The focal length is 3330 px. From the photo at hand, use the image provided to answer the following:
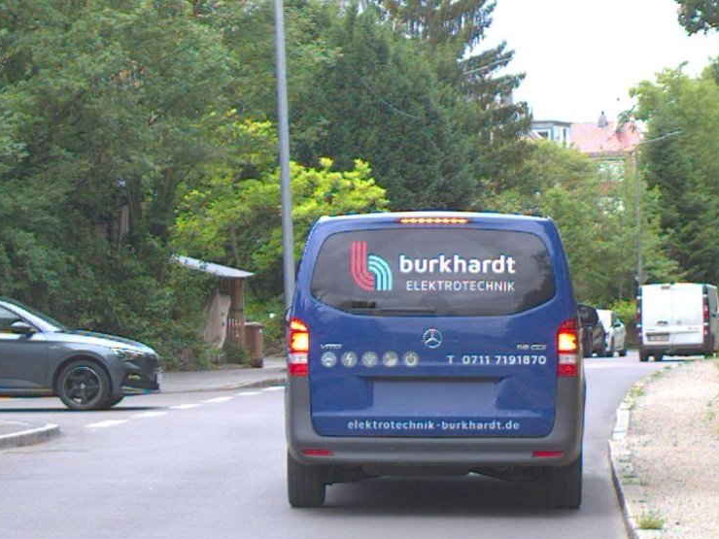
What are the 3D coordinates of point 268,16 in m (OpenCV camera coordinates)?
(-1.61, -4.46, 58.97)

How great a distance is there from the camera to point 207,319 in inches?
2492

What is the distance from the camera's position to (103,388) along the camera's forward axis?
1617 inches

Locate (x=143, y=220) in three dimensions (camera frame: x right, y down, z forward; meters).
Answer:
(-3.98, -0.89, 61.17)

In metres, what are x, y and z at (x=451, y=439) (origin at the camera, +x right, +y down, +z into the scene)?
(0.55, 1.01, 20.01)

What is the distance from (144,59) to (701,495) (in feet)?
108

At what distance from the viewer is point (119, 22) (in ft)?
178

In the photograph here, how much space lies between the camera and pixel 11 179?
5176 centimetres

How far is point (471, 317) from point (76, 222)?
118 feet

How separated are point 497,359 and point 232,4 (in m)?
40.9

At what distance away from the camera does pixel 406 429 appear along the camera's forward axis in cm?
2004

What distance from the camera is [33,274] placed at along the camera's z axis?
5250 centimetres

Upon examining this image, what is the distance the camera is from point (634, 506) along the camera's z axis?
855 inches

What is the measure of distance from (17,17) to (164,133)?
340 centimetres

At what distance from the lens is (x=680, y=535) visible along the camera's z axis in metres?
17.6

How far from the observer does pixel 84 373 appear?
4115 centimetres

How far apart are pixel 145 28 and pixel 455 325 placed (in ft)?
113
